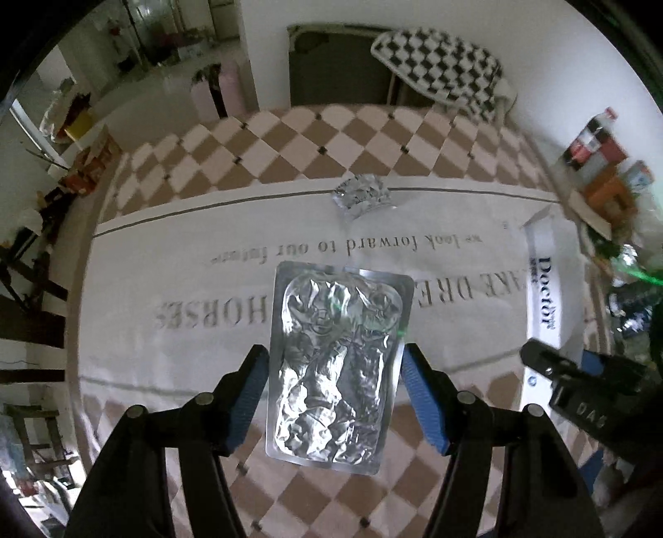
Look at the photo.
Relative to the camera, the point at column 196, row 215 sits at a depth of 310 mm.
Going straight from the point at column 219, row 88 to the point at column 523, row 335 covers 1358 mm.
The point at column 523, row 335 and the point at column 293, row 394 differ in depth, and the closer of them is the point at column 293, row 394.
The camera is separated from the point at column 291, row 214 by 313 mm.
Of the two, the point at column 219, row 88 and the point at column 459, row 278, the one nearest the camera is the point at column 459, row 278.
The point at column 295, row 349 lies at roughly 120 mm from the camera.
